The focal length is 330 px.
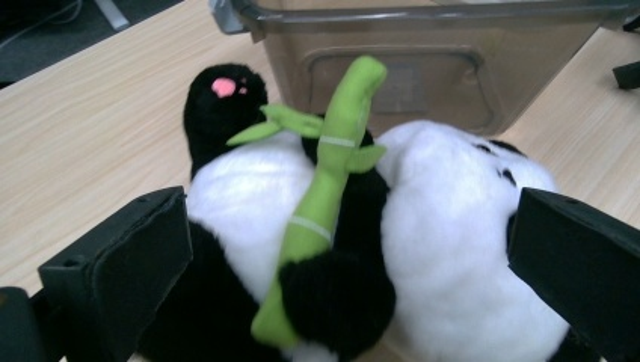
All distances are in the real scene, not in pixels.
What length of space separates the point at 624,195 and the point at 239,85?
292 mm

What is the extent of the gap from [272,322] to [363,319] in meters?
0.035

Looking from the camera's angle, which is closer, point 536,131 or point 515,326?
point 515,326

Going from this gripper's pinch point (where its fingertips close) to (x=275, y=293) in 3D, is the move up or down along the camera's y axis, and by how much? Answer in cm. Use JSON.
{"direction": "down", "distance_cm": 3.6}

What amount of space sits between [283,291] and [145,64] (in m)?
0.352

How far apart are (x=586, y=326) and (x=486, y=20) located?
0.511 ft

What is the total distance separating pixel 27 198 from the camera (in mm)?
283

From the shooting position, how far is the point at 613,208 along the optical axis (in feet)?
0.797

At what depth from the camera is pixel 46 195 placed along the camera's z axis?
11.13 inches

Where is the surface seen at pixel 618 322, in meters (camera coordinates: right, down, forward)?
(0.056, 0.026, 0.060)

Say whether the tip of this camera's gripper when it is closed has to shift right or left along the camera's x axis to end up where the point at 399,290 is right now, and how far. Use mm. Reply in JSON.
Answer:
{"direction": "right", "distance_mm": 23}

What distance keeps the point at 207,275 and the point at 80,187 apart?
0.227 meters

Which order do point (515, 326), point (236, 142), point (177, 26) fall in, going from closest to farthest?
point (515, 326)
point (236, 142)
point (177, 26)

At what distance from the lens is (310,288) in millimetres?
120

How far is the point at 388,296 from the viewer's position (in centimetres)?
13.4

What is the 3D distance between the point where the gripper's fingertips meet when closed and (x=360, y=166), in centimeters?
3.4

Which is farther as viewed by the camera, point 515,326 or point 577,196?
point 577,196

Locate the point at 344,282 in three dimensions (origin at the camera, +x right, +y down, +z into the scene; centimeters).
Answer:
(1.0, 3.9, 12.5)

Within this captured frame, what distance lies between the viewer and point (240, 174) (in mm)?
154

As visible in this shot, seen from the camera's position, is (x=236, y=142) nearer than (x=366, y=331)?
No

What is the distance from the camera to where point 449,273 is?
0.129 metres

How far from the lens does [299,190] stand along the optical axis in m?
0.148

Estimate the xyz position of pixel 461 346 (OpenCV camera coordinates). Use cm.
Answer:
(5.9, 6.8, 13.3)

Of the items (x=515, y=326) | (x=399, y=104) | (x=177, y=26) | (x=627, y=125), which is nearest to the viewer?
(x=515, y=326)

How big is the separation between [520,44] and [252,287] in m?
0.200

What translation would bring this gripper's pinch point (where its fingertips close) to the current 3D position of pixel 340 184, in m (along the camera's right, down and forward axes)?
(-0.001, -0.005, 0.026)

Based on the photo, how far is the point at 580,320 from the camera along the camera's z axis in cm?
6.8
